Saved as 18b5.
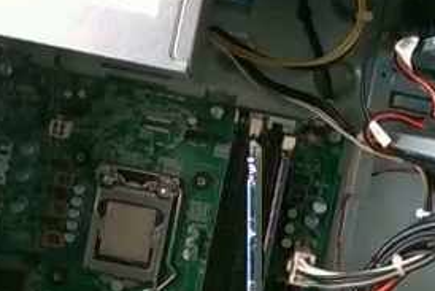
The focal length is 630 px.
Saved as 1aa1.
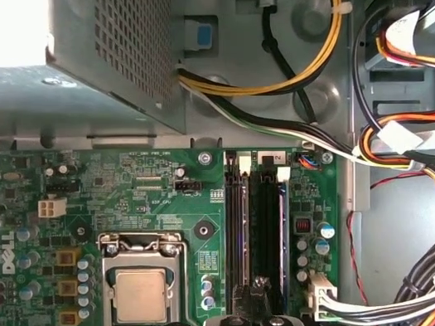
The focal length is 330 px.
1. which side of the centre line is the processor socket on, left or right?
left
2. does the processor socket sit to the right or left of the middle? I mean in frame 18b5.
left
